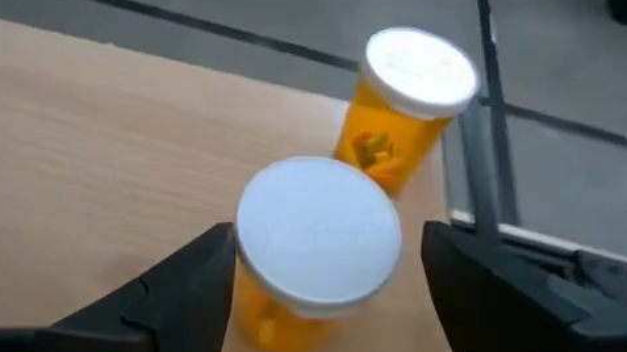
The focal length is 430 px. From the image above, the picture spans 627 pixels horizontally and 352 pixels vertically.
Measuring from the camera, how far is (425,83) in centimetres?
15.9

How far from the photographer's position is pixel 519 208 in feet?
5.447

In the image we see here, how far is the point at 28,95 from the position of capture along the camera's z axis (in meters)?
0.198

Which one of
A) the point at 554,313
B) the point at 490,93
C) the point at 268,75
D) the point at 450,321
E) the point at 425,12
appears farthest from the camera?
the point at 425,12

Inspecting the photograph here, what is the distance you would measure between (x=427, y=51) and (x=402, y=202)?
0.075 m

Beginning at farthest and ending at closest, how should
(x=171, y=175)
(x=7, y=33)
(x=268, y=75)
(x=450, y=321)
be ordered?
(x=268, y=75) → (x=7, y=33) → (x=171, y=175) → (x=450, y=321)

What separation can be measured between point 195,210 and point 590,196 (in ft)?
6.618

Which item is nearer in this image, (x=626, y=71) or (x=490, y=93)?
(x=490, y=93)

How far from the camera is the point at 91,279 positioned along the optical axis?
0.158 m

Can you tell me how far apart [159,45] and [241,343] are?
1.762 meters

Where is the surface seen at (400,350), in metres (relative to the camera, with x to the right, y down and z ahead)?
(0.034, 0.068, 0.169)

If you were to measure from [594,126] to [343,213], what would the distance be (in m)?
2.451

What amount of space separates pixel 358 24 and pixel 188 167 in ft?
6.861

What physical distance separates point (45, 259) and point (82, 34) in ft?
5.869

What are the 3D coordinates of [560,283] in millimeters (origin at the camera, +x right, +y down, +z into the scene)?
(41, 18, 73)

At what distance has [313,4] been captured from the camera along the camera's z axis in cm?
213.2

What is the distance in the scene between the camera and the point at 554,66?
2363 millimetres

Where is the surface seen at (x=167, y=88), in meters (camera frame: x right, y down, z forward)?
(-0.078, -0.046, 0.222)

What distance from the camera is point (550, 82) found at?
2.269m

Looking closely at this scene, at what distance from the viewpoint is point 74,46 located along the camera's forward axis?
22.4 cm

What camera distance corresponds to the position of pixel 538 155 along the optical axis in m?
1.888

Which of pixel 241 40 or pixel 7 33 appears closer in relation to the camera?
pixel 7 33

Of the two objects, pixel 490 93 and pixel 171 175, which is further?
pixel 490 93
